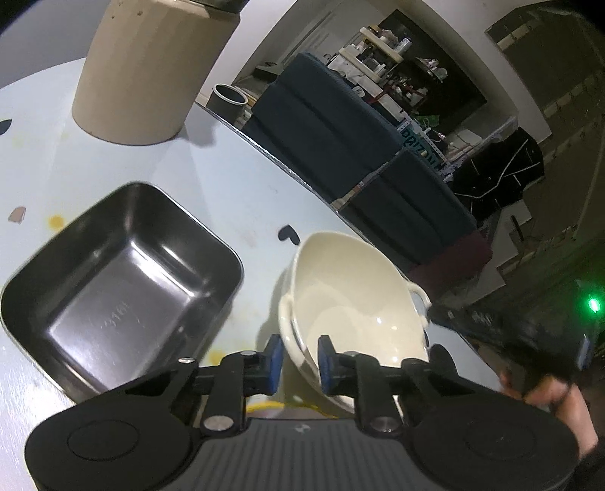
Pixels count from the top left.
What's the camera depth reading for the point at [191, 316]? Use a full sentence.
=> Relative to the camera, the point at [191, 316] sits at a depth of 200 millimetres.
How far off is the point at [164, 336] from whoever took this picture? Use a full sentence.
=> In this image, the depth of the point at [164, 336] is roughly 184 millimetres.
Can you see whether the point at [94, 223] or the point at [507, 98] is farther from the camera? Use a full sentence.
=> From the camera's viewpoint, the farther of the point at [94, 223] and the point at [507, 98] is the point at [507, 98].
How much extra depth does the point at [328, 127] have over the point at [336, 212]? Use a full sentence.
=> The front-to-back separation from the point at [336, 212] back to the point at [328, 127] is 279 millimetres.
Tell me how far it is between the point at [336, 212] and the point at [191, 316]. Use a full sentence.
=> The estimated distance from the point at [191, 316] to the point at [336, 212] is 295 millimetres.
